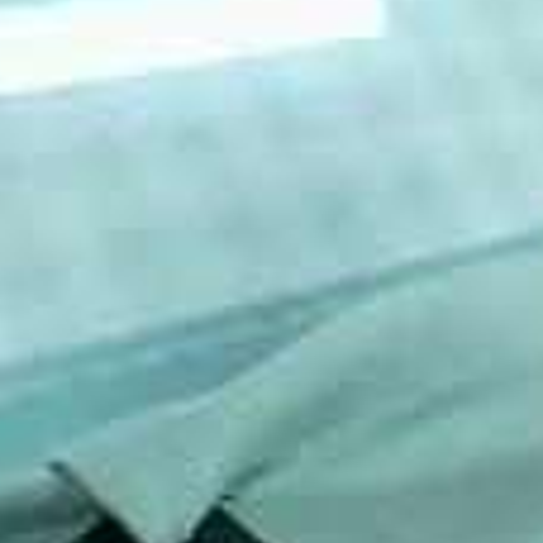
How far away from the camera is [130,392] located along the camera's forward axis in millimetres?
696

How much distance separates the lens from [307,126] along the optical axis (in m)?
0.84

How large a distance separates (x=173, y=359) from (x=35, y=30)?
263 millimetres

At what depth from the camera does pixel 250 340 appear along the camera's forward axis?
2.436 feet

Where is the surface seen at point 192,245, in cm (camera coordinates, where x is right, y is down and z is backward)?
(-5.2, -1.7, -76.4)

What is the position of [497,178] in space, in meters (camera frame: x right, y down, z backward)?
(0.169, -0.069, -0.882)

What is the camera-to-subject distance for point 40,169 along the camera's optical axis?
2.473ft

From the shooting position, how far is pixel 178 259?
29.73 inches

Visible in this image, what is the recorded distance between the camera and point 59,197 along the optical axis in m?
0.75

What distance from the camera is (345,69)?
2.897 ft

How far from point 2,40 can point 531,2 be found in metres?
0.45

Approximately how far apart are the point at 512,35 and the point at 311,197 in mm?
260

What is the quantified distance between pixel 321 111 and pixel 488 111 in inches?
5.59

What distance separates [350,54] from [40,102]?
24.8cm

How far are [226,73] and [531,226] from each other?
0.25m

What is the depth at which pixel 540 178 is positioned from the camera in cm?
89.6

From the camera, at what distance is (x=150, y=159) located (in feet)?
2.58

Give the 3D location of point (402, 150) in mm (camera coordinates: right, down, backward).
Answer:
(96, -89, -864)
